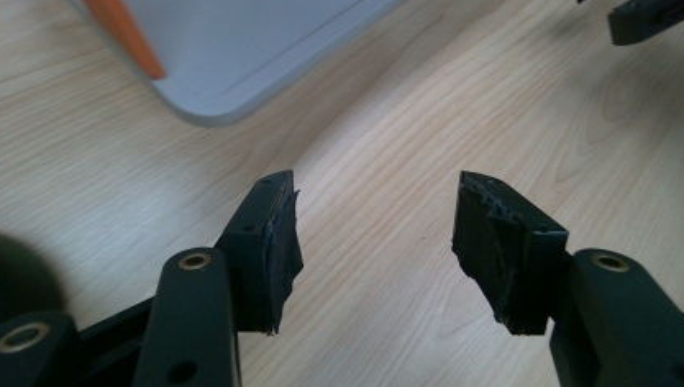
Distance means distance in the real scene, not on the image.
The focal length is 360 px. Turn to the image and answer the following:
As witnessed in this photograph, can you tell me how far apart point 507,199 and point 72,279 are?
0.15m

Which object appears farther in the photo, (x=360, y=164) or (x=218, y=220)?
(x=360, y=164)

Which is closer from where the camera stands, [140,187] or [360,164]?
[140,187]

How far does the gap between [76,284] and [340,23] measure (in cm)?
17.1

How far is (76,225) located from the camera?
0.459 ft

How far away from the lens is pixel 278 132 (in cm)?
17.6

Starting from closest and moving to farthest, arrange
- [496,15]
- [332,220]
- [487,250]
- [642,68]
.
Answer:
[487,250]
[332,220]
[496,15]
[642,68]

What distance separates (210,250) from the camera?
0.243 feet

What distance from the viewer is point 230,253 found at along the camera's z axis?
7.4 cm

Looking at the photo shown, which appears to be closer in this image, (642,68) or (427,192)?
(427,192)

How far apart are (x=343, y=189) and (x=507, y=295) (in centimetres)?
11.0

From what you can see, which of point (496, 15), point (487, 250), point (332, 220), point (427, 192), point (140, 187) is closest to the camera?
point (487, 250)

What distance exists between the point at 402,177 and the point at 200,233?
0.10 metres

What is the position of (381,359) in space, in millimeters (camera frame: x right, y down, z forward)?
(18, 77, 164)

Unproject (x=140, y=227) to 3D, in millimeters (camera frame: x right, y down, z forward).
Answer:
(-84, 14, 147)

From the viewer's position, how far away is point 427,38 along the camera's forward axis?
221 mm

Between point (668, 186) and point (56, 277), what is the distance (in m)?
0.37

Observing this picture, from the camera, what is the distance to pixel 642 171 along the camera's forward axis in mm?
253

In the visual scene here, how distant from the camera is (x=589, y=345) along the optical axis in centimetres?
6.4

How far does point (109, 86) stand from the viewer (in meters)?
0.16

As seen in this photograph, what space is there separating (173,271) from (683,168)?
0.35 meters

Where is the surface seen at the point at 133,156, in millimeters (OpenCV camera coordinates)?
(-90, -16, 153)

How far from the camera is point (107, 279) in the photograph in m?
0.14
